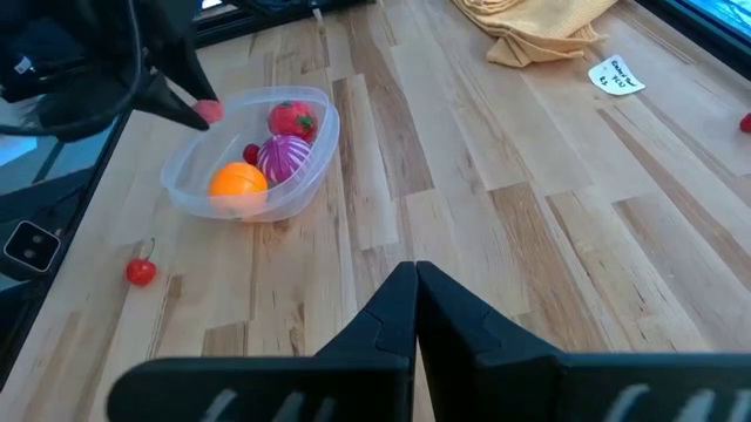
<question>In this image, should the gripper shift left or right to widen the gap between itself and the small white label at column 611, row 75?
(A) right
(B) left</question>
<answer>(B) left</answer>
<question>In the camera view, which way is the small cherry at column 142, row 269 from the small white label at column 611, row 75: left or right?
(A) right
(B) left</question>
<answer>(B) left</answer>
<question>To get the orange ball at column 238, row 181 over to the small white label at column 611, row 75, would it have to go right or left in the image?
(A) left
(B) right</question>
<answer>(B) right</answer>
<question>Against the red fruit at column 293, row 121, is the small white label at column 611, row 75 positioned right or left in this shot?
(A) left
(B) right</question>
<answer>(B) right</answer>
